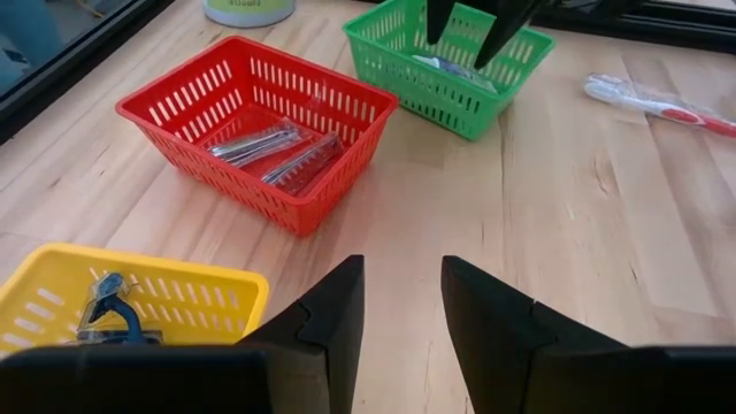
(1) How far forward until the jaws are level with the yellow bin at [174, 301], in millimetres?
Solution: 62
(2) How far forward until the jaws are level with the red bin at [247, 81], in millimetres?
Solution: 229
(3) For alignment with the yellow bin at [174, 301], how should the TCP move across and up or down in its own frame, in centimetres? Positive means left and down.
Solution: [11, 5]
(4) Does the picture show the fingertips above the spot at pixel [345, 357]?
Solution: yes
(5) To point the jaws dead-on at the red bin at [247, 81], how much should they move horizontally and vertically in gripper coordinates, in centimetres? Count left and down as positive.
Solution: [11, -5]
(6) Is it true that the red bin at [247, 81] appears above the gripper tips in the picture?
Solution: yes
